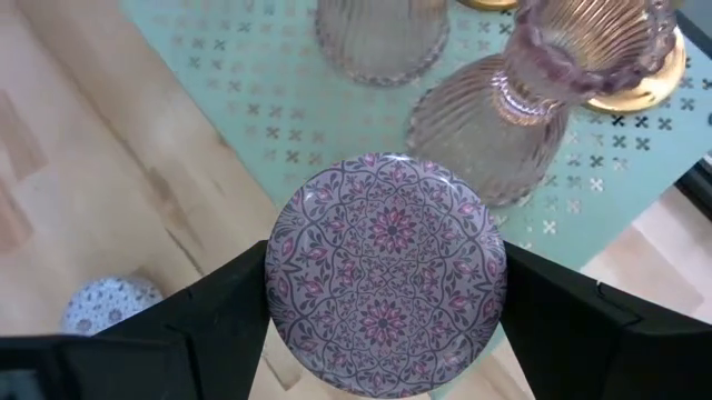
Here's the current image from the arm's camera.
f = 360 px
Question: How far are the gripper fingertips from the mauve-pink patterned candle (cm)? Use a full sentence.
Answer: The mauve-pink patterned candle lies roughly 2.4 cm from the fingertips.

